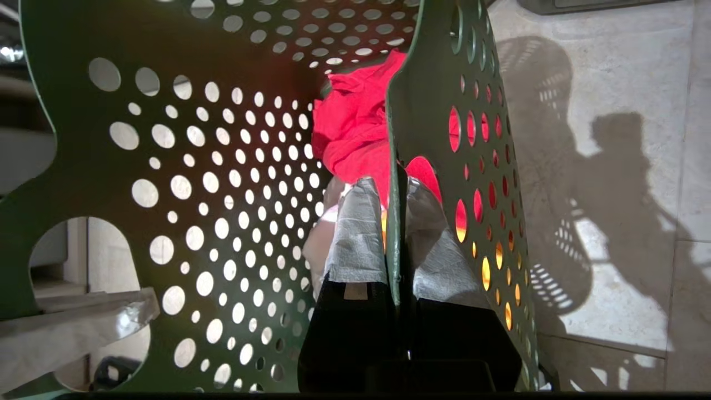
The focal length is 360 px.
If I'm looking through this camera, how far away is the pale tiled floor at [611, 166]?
567 millimeters

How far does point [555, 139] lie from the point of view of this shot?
609 millimeters

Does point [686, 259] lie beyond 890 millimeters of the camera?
no

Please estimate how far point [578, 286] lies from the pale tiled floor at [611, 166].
211 millimeters

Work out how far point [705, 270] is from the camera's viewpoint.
529 millimeters

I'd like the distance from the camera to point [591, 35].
589 millimeters

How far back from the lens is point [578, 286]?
612 millimeters

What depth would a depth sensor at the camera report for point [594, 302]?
605 millimeters

